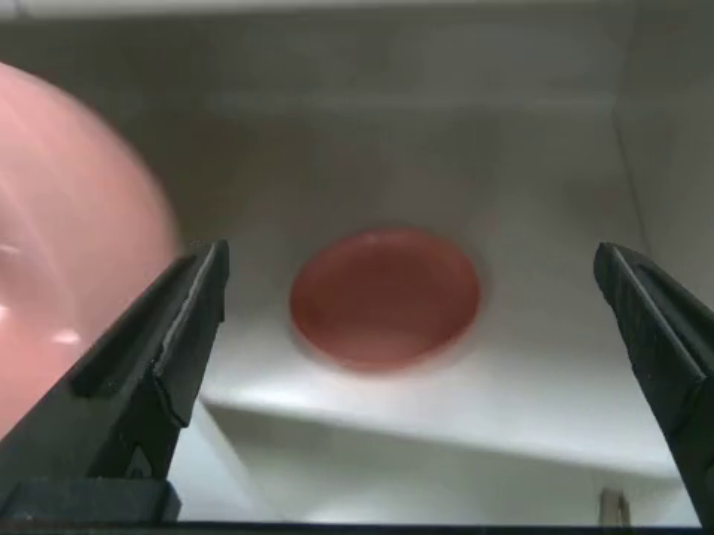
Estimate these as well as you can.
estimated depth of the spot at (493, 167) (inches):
23.5
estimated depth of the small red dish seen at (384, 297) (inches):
17.5
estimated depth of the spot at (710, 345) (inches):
3.3
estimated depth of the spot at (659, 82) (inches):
18.1
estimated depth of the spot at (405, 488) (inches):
23.2
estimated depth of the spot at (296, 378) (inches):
16.3
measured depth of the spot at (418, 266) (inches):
17.9
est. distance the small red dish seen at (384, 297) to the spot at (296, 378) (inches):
4.2
